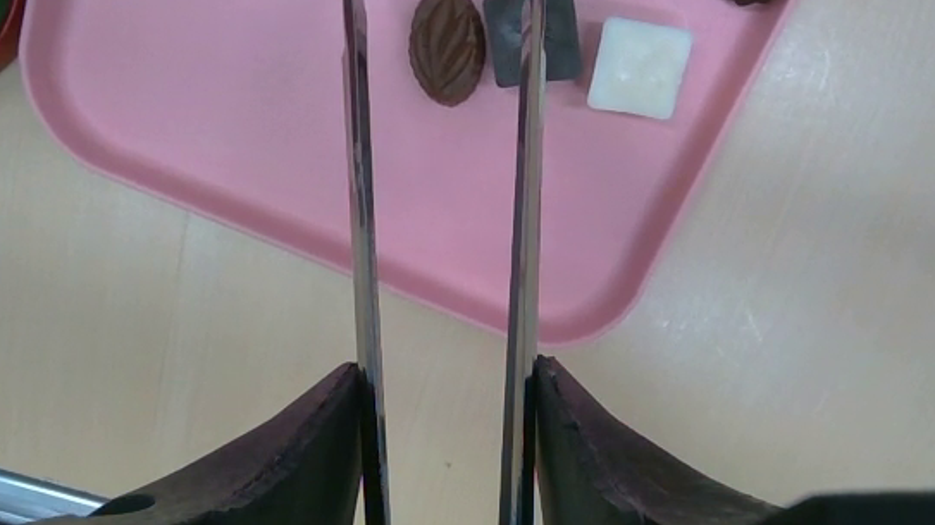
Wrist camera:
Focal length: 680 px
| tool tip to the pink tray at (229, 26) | 14.7 centimeters |
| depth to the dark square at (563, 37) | 20.0 centimeters |
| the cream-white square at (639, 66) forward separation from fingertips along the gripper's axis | 10.1 centimeters |
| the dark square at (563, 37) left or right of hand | right |
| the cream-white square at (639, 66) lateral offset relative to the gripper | 5.6 centimeters right |
